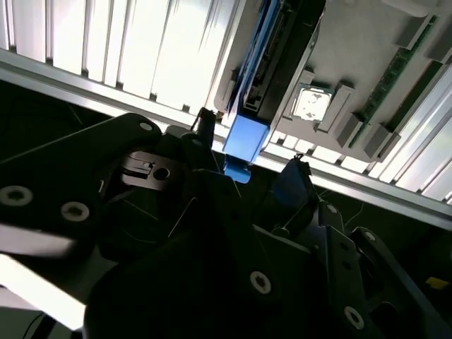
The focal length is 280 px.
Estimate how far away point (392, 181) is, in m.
0.36
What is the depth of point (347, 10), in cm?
25.7
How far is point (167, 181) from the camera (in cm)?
10.3
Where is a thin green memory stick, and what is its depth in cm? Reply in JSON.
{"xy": [395, 78], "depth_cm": 26.3}
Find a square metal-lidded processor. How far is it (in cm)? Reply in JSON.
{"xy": [309, 104], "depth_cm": 29.1}
